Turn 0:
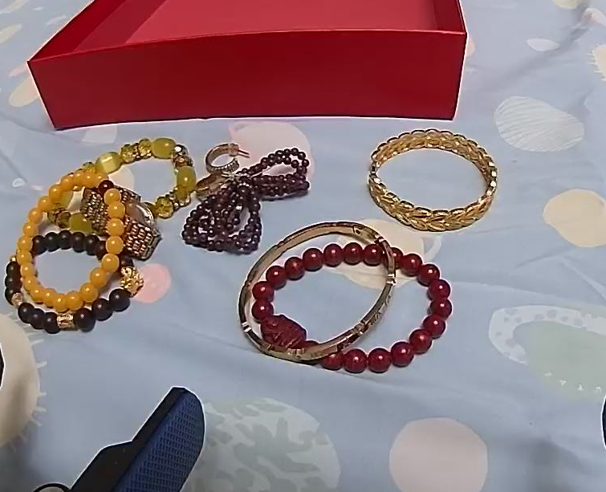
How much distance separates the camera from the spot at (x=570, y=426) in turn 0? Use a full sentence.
The distance from the camera to the spot at (x=570, y=426) in turn 0 comes out to 13.1 cm.
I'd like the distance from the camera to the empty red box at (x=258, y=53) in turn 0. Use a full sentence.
The empty red box at (x=258, y=53) in turn 0 has a depth from the camera of 22.6 cm.
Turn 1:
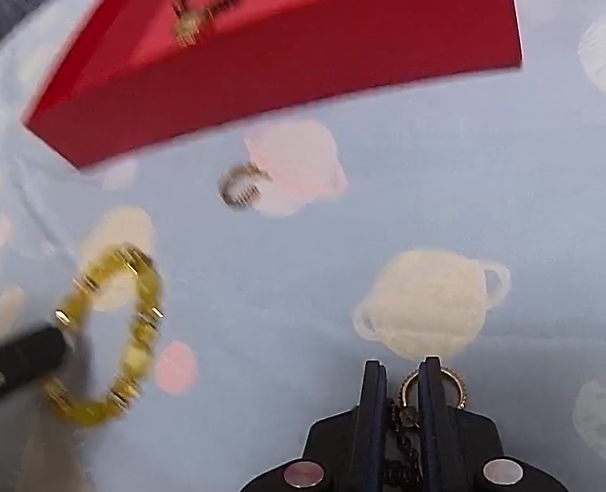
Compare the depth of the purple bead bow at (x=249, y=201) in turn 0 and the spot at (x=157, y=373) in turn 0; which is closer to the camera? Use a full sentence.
Measured from the camera, the closer of the purple bead bow at (x=249, y=201) in turn 0 and the spot at (x=157, y=373) in turn 0 is the spot at (x=157, y=373) in turn 0.
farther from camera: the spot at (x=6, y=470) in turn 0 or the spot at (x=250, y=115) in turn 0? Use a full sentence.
Of the spot at (x=6, y=470) in turn 0 and the spot at (x=250, y=115) in turn 0, the camera is farther from the spot at (x=250, y=115) in turn 0.
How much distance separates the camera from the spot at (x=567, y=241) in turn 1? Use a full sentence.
The distance from the camera to the spot at (x=567, y=241) in turn 1 comes out to 12.6 cm.
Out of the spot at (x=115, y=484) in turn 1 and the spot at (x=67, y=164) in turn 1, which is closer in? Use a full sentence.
Measured from the camera, the closer of the spot at (x=115, y=484) in turn 1 and the spot at (x=67, y=164) in turn 1 is the spot at (x=115, y=484) in turn 1.
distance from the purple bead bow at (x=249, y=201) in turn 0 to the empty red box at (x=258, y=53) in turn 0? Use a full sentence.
From the purple bead bow at (x=249, y=201) in turn 0 to the empty red box at (x=258, y=53) in turn 0 it is 7.4 cm.
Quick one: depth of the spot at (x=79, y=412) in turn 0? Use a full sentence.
The camera is separated from the spot at (x=79, y=412) in turn 0 by 15.6 cm.
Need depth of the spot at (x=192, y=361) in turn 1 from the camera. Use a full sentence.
The photo places the spot at (x=192, y=361) in turn 1 at a depth of 16.9 cm.
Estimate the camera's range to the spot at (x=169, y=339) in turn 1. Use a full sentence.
The distance between the lens and the spot at (x=169, y=339) in turn 1 is 17.8 cm.
